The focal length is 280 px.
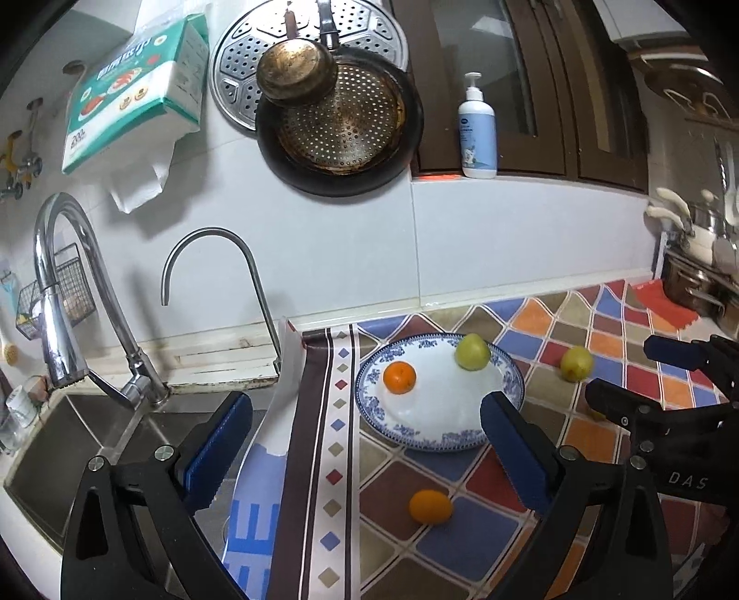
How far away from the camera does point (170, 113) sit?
210mm

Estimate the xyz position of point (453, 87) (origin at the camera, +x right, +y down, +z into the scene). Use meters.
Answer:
(0.154, -0.401, 0.367)

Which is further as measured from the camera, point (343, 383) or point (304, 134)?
point (343, 383)

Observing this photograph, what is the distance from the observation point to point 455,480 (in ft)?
0.76

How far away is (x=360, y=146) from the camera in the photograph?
31.4 cm

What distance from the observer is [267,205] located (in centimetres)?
37.6

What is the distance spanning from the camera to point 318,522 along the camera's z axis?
8.20 inches

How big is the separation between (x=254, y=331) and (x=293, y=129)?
0.33 m

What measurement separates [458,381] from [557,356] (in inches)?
6.82

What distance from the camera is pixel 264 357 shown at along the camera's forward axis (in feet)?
1.53

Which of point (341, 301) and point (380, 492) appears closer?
point (380, 492)

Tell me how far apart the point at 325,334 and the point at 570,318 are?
1.485ft

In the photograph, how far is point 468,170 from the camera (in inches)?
15.69

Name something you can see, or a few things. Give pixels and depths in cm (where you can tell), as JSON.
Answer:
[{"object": "blue-and-white plate", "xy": [439, 409], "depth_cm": 31.8}, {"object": "steel sink", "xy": [69, 442]}, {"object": "yellow-green fruit", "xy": [577, 363], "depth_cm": 29.0}, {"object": "green apple", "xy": [471, 352], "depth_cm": 35.3}, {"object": "tissue pack", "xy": [134, 92]}]

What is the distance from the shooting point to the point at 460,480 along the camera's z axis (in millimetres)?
231

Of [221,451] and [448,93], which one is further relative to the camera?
[448,93]

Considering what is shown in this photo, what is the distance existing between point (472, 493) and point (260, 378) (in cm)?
35.0

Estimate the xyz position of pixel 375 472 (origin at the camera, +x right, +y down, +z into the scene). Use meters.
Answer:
(0.009, 0.161, 0.255)
